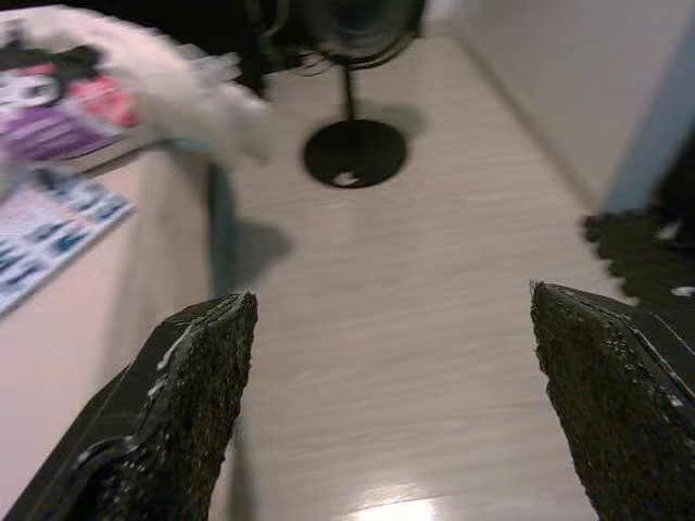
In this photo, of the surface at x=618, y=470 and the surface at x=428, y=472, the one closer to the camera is the surface at x=618, y=470.
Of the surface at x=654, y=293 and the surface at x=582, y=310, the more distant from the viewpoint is the surface at x=654, y=293.
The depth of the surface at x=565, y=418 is 3.5 inches.
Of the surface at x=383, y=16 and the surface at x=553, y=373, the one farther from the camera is the surface at x=383, y=16.
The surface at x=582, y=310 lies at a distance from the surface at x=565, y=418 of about 0.9 inches.
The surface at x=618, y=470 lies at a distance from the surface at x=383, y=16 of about 44.9 inches.
